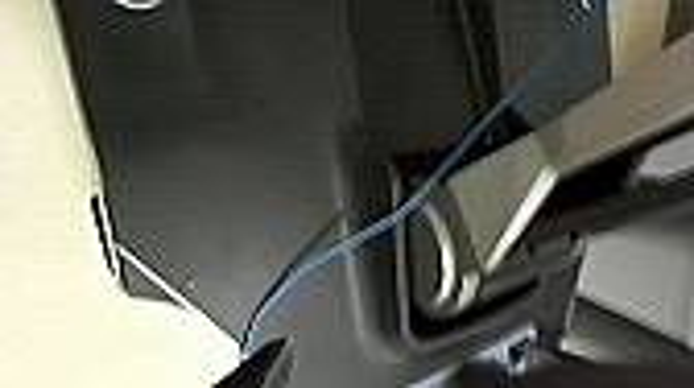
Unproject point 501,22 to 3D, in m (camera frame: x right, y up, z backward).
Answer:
(0.180, 0.200, -0.436)

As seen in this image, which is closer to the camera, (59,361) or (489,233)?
(489,233)

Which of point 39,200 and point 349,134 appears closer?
point 349,134

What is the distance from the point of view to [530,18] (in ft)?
1.496

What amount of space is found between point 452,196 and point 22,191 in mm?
537

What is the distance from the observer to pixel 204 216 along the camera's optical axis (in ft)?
1.002

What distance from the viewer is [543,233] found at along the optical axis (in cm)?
26.9

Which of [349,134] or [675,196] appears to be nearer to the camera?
[675,196]

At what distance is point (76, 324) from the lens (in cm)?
53.1

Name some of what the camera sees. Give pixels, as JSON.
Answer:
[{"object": "blue cable", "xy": [415, 200]}]

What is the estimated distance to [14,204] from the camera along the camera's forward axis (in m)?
0.483

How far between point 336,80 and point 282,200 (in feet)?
0.388

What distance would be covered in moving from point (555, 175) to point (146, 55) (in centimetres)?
31.1

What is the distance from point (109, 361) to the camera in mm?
555

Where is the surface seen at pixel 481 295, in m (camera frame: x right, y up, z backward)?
(0.112, -0.084, -0.312)

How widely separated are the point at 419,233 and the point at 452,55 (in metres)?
0.241

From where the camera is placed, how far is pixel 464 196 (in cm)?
29.2

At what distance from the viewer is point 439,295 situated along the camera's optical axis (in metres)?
0.309
